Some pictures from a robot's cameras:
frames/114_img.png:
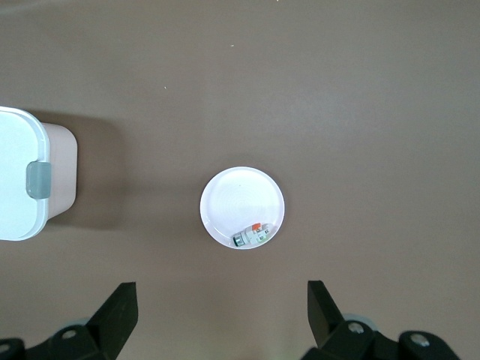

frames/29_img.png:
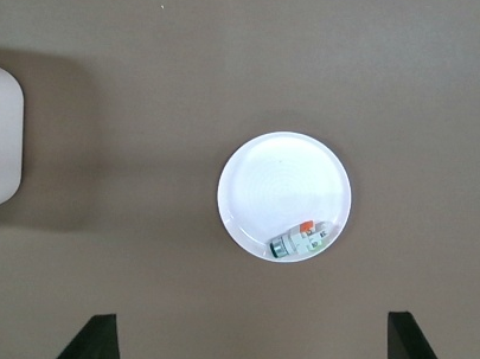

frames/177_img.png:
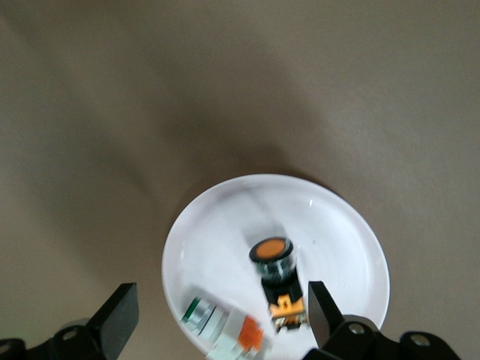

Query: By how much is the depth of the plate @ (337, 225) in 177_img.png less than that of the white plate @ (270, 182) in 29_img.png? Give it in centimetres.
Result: 41.7 cm.
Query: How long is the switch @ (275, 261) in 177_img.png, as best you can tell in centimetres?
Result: 6.9 cm.
